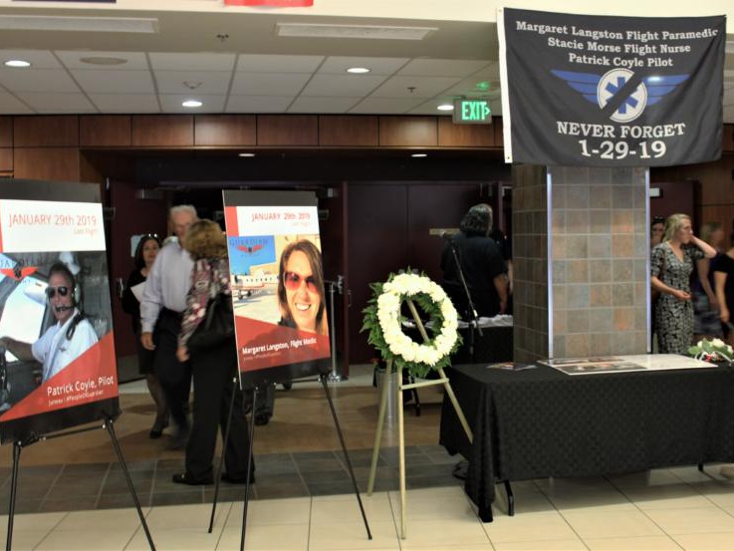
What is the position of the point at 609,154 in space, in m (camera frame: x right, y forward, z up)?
(1.39, 5.15, 0.69)

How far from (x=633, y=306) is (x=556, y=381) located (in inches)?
44.3

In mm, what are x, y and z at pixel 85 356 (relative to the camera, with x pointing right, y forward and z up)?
(-1221, 3920, -350)

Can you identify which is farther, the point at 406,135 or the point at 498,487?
the point at 406,135

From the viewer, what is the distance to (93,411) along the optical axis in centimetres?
395

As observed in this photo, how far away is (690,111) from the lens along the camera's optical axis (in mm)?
5271

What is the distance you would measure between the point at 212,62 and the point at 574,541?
422 cm

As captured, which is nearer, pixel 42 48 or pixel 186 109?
pixel 42 48

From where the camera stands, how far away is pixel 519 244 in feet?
19.1

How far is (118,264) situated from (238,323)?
20.0 feet

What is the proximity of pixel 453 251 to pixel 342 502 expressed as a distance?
271 cm

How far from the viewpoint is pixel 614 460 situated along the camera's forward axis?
4.73 metres

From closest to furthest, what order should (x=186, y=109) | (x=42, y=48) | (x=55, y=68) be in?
(x=42, y=48), (x=55, y=68), (x=186, y=109)

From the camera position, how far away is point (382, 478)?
544 cm

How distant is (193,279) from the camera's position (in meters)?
5.08

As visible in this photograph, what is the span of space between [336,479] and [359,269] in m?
5.19

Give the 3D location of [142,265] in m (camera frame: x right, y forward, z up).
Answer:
(-1.72, 6.93, 0.08)

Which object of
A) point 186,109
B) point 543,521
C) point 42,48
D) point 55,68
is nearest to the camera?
point 543,521

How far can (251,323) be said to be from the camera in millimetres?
4313

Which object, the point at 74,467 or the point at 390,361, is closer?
the point at 390,361

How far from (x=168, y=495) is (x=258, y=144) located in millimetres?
4833

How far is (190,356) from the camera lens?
16.8 ft

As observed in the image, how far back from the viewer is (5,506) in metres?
5.03
